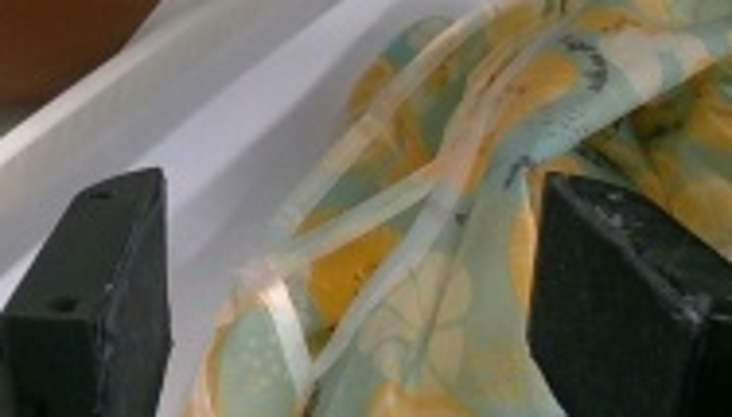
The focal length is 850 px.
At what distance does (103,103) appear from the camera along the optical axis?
207 millimetres

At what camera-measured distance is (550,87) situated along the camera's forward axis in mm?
210

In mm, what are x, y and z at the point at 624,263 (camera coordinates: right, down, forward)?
(26, 6, 89)

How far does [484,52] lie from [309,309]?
128 mm

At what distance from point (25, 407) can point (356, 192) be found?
175 millimetres

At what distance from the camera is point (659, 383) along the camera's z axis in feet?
0.266

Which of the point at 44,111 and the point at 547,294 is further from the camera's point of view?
the point at 44,111

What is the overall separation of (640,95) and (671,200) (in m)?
0.133

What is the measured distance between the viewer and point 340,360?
0.612ft

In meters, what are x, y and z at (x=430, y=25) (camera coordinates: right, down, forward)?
(0.024, -0.069, 0.328)

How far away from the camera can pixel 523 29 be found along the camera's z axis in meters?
0.302

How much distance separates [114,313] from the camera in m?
0.078

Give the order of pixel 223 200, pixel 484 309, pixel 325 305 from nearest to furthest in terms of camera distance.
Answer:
pixel 484 309
pixel 325 305
pixel 223 200

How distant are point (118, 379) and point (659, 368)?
0.051 metres

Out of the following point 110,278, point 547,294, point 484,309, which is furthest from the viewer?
point 484,309

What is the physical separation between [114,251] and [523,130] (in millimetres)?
125

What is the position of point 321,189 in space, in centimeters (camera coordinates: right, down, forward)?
(-1.3, -0.5, 23.8)

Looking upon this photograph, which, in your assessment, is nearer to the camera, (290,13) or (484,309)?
(484,309)

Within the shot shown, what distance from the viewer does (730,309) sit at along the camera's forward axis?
78 millimetres

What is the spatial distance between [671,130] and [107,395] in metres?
0.301

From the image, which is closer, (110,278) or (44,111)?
(110,278)

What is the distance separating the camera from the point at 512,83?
8.83 inches

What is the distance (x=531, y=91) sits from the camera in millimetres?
211
